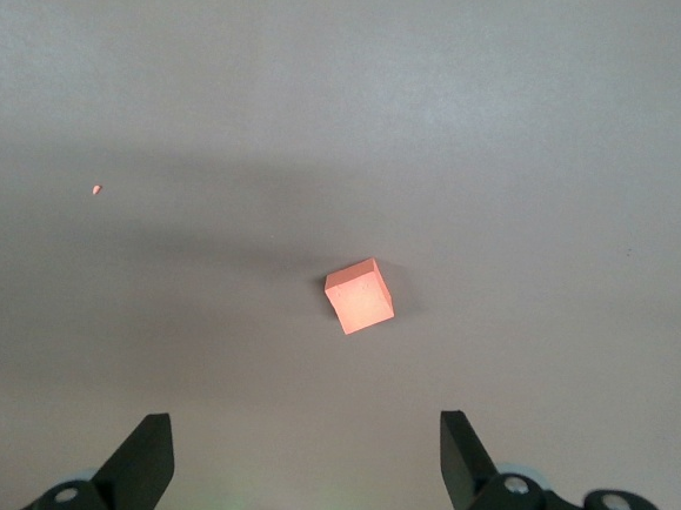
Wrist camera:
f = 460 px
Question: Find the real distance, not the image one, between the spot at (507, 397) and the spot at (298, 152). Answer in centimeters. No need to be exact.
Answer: about 42 cm

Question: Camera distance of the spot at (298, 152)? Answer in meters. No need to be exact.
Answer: about 0.54 m

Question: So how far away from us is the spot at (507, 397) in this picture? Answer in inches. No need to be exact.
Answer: about 24 in

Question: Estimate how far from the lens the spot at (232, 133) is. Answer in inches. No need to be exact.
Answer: about 21 in

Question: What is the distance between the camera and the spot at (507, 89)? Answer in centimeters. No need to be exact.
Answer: about 51 cm

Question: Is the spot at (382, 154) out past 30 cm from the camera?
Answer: yes

